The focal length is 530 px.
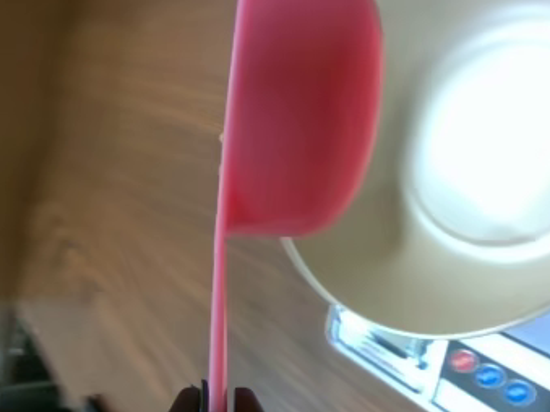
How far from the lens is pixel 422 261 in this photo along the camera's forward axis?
26.2cm

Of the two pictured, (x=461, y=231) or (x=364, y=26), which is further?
(x=461, y=231)

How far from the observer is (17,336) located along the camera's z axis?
226.3cm

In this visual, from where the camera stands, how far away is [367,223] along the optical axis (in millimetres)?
278

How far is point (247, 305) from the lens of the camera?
1.413 feet

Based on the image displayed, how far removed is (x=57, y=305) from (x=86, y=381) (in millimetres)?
151

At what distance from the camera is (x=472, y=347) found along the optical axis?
270 mm

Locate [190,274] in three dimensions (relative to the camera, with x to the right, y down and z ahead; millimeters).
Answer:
(-82, 66, 496)

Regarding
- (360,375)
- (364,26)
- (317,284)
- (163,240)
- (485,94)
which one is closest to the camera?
(364,26)

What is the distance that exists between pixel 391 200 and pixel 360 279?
0.058m

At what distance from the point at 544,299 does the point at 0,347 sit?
2.510 m

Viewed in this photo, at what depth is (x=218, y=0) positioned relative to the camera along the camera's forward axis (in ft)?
1.642

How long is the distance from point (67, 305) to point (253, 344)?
1.385 feet

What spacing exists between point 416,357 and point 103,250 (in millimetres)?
465

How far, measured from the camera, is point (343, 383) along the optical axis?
35.2 centimetres

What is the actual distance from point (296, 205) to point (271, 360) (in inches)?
12.32

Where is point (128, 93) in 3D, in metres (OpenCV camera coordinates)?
(-0.179, -0.137, 0.629)

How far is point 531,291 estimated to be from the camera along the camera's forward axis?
0.210 meters

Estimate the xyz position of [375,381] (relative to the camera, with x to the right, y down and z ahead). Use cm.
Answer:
(6.2, 11.0, 33.4)

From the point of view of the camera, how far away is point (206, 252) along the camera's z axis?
480 millimetres

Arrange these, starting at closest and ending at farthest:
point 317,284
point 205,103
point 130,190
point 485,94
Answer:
point 317,284 < point 485,94 < point 205,103 < point 130,190

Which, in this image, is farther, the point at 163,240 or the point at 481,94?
the point at 163,240

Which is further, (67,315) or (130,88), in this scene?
(67,315)
